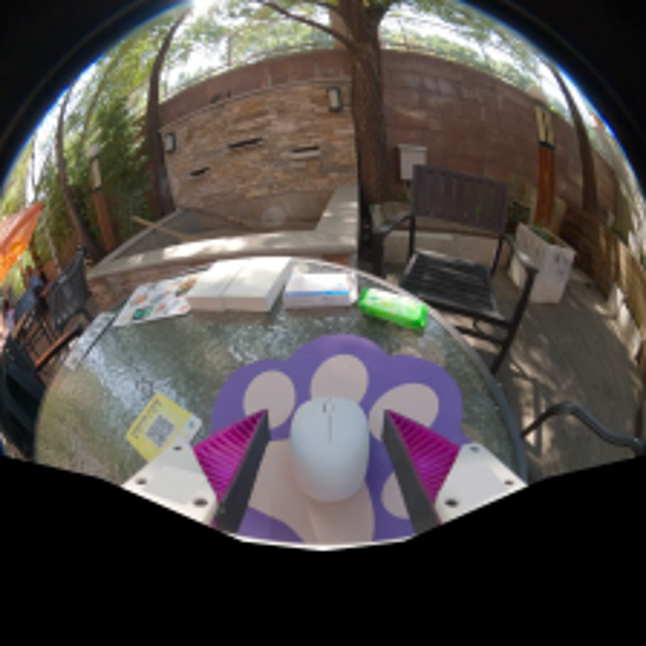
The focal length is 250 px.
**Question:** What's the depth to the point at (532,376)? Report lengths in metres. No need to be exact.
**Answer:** 0.98 meters

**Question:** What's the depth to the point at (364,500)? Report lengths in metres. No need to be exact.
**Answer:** 0.16 meters

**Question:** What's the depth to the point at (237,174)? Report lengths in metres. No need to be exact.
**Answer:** 2.60 meters

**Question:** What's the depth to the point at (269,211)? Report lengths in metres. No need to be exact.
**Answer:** 2.87 meters

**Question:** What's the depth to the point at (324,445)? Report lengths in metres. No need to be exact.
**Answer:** 0.16 meters

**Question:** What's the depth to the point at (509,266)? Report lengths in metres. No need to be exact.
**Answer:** 1.88 meters

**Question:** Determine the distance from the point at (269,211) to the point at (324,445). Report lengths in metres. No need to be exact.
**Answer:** 3.15 meters

